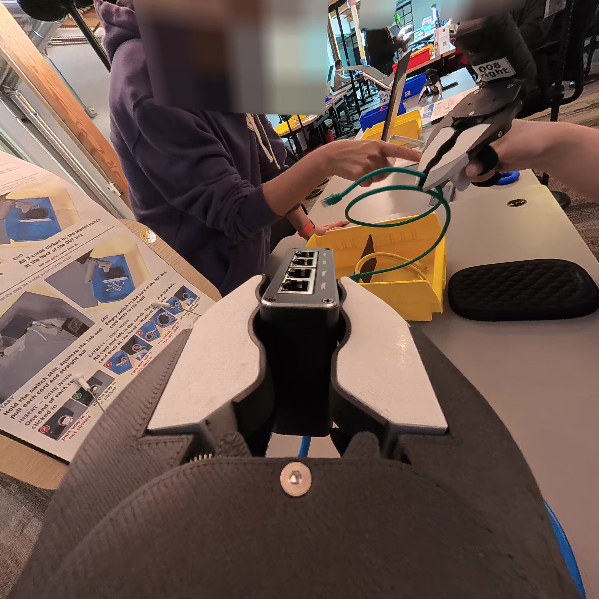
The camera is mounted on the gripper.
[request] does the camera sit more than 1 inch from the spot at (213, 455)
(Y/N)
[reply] Y
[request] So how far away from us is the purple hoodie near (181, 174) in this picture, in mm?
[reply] 544 millimeters
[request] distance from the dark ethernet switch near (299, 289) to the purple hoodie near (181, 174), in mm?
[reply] 566 millimeters
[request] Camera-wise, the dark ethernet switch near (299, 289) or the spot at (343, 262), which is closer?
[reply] the dark ethernet switch near (299, 289)
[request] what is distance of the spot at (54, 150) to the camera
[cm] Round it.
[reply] 360 centimeters
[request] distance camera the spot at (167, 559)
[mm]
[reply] 42 millimeters
